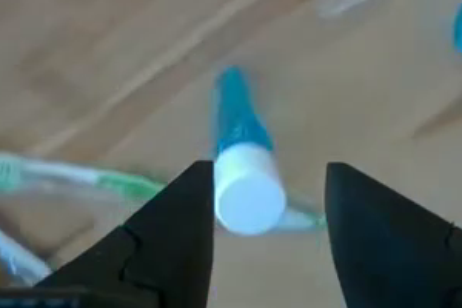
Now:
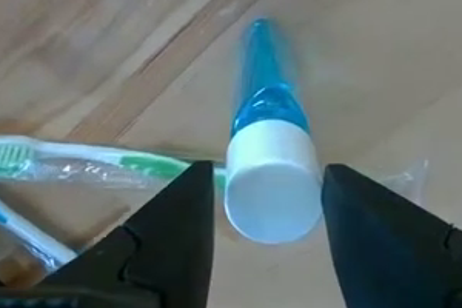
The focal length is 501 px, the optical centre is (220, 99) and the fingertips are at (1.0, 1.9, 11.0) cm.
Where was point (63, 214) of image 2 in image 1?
[37, 227]
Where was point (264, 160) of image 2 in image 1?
[246, 172]
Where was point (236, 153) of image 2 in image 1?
[223, 165]
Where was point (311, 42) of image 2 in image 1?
[268, 89]
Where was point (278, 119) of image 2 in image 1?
[254, 142]
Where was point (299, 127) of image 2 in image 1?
[269, 150]
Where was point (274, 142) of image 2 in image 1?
[254, 159]
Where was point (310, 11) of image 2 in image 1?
[268, 65]
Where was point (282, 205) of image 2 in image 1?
[262, 205]
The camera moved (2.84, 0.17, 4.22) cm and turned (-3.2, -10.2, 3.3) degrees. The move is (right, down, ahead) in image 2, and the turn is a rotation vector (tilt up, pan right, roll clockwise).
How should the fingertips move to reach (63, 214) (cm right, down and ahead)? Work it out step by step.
Same point in image 1: (37, 227)
Lens distortion: small
Corrected for the turn = (37, 227) rotated by (3.2, 10.2, -3.3) degrees = (141, 200)
Disparity in x = 141 - 63 = 78 px
Pixels from centre = 141 - 220 = -79 px
Depth = (focal length × move right - pixels from centre × move ahead) / disparity = (501 × 2.84 - (-79) × 4.22) / 78 = (1422.84 - (-333.38)) / 78 = 1756.22 / 78 = 22.5 cm
Right of the camera = (x - centre x) × depth / focal length = (63 - 220) × 22.5 / 501 = -7.1 cm
Down from the camera = (y - centre y) × depth / focal length = (214 - 99) × 22.5 / 501 = 5.2 cm
From the fingertips = (right, down, depth) - fingertips = (-7.1, 5.2, 22.5) - (1.0, 1.9, 11.0) = (-8.1, 3.3, 11.5) cm
Is that point where the fingertips would close? no
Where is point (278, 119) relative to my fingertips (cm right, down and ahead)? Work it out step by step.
Same point in image 1: (254, 142)
Lens distortion: small
Corrected for the turn = (254, 142) rotated by (3.2, 10.2, -3.3) degrees = (347, 110)
Disparity in x = 347 - 278 = 69 px
Pixels from centre = 347 - 220 = 127 px
Depth = (focal length × move right - pixels from centre × move ahead) / disparity = (501 × 2.84 - 127 × 4.22) / 69 = (1422.84 - 535.94) / 69 = 886.9 / 69 = 12.9 cm
Right of the camera = (x - centre x) × depth / focal length = (278 - 220) × 12.9 / 501 = 1.5 cm
Down from the camera = (y - centre y) × depth / focal length = (119 - 99) × 12.9 / 501 = 0.5 cm
From the fingertips = (right, down, depth) - fingertips = (1.5, 0.5, 12.9) - (1.0, 1.9, 11.0) = (0.5, -1.4, 1.9) cm
Is that point where the fingertips would close? no
